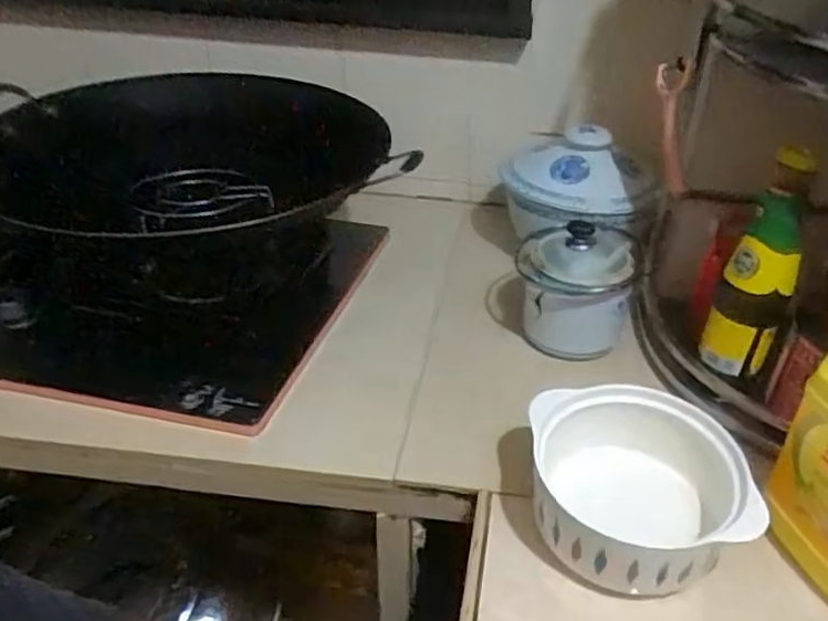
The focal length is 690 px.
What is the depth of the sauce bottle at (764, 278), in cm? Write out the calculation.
Edges: (798, 147), (727, 376)
Actual size ≈ 23.5 cm
Size in pixels = √((798 − 727)² + (376 − 147)²) = 240 px
Distance = focal length × actual size ÷ size in pixels = 690 × 23.5 ÷ 240 = 67.6 cm
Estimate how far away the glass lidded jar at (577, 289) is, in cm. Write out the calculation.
Edges: (577, 220), (577, 360)
Actual size ≈ 16.8 cm
Size in pixels = 360 − 220 = 140 px
Distance = focal length × actual size ÷ size in pixels = 690 × 16.8 ÷ 140 = 82.8 cm
